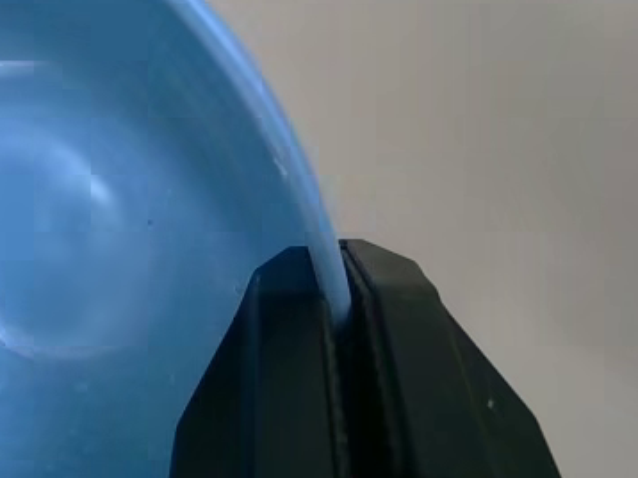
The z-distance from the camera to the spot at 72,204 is 12.8 cm.
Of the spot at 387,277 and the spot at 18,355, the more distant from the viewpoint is the spot at 18,355.
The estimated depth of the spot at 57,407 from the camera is 13.5 cm.
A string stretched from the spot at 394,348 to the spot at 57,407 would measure 9.0 cm.
